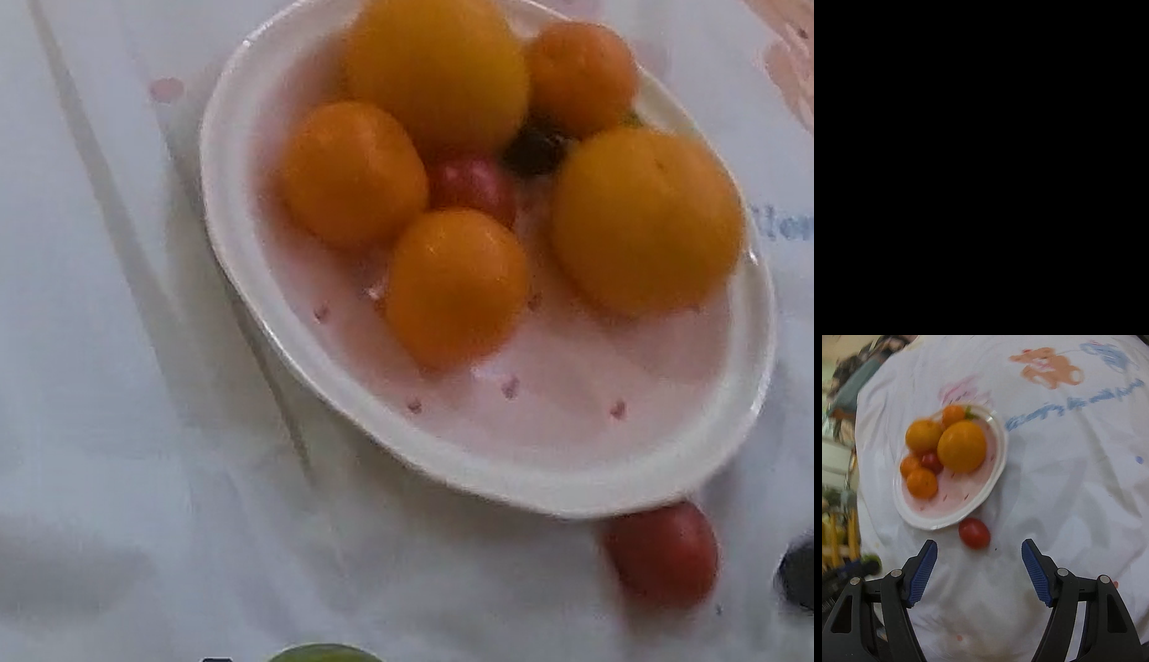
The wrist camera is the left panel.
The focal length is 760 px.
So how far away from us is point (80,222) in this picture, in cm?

19.3

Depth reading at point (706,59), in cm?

31.5

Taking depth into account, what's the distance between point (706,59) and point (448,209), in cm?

19.1

